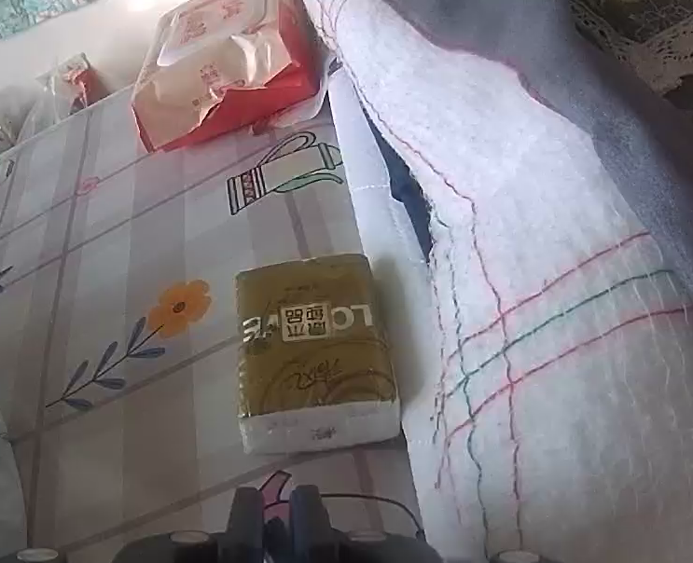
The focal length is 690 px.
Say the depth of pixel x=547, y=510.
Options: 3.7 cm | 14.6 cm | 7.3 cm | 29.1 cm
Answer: 14.6 cm
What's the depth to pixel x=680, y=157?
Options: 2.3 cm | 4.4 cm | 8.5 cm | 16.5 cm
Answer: 16.5 cm
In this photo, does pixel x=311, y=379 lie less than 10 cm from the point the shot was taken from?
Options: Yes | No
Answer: No
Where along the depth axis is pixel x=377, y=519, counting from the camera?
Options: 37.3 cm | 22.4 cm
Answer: 22.4 cm
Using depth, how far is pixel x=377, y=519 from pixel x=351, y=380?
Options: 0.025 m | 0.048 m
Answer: 0.048 m
